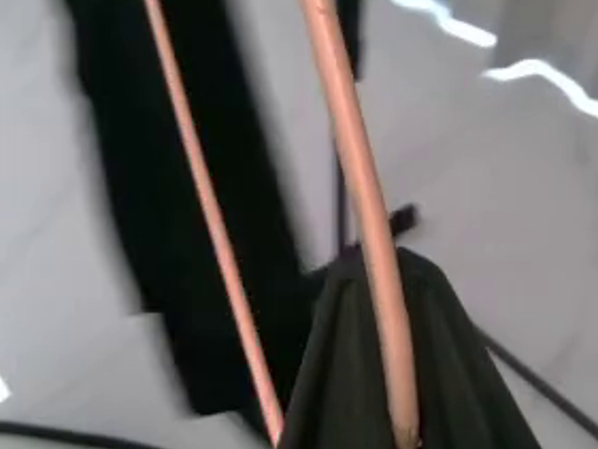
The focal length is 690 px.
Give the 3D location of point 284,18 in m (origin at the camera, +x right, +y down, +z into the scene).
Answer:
(-0.034, -0.525, 1.817)

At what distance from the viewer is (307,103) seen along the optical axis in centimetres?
161.9

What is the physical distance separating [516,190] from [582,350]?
0.381 m

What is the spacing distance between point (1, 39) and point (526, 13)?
1263 millimetres

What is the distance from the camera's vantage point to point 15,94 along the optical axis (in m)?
1.647

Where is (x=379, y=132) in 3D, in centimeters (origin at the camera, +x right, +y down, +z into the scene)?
(18.2, -20.0, 154.3)

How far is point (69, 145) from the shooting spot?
60.65 inches

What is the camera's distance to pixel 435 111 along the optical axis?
1587 millimetres

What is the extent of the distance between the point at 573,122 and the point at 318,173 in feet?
1.925

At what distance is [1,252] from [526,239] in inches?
40.87

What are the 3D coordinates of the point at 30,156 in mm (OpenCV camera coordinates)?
(-577, -145, 1525)

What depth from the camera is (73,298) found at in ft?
4.239

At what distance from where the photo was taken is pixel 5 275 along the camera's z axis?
1.332m

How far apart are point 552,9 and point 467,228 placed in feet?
1.759

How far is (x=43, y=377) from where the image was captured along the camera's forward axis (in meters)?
1.192

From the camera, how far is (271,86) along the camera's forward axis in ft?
5.453

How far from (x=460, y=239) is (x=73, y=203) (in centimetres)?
79.4

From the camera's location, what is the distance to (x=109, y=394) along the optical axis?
116.7 cm
